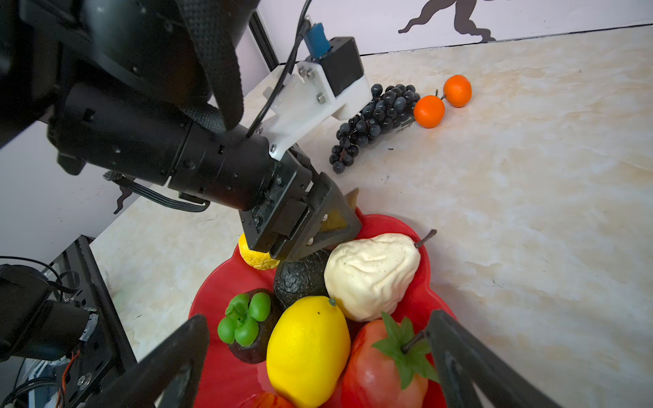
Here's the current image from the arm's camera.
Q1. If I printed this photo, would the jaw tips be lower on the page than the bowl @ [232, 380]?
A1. Nope.

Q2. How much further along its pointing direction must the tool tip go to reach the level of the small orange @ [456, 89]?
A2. Approximately 30.3 centimeters.

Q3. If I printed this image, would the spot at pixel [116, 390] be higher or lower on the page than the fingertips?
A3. Lower.

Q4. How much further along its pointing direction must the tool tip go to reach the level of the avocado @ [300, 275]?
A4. Approximately 10.5 centimeters.

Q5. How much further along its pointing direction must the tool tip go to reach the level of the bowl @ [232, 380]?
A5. Approximately 6.2 centimeters.

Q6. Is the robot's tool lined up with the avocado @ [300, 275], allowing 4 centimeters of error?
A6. Nope.

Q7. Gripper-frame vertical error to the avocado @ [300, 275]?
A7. Down: 7.6 centimeters.

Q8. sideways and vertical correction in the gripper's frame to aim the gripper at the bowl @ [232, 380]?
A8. Left: 8.5 centimeters, down: 16.3 centimeters.

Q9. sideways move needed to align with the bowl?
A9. Left: 8.5 centimeters.

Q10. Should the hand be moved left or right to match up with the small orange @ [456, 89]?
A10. Right.

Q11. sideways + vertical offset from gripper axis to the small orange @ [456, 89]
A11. Right: 20.0 centimeters, up: 6.9 centimeters.

